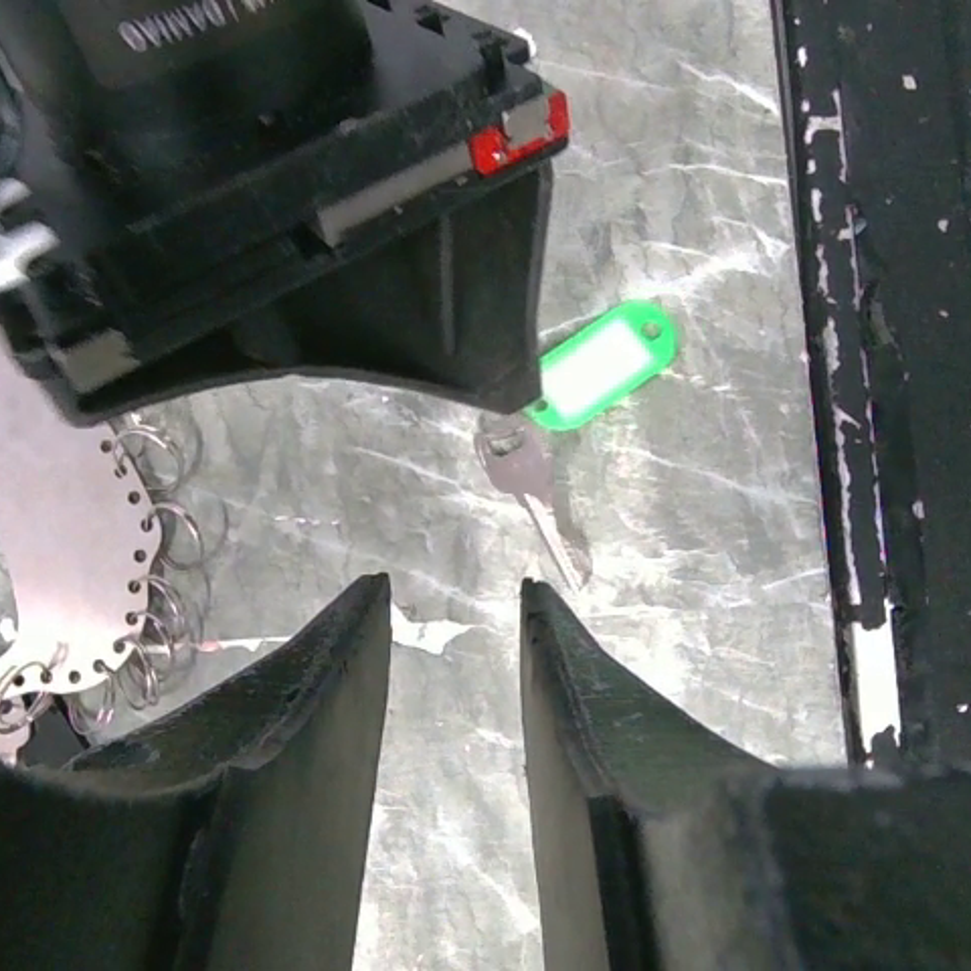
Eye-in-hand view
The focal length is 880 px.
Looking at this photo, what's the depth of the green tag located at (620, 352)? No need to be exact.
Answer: 245 mm
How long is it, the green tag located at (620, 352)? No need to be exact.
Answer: 48 mm
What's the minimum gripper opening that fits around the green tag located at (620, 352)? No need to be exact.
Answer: 22 mm
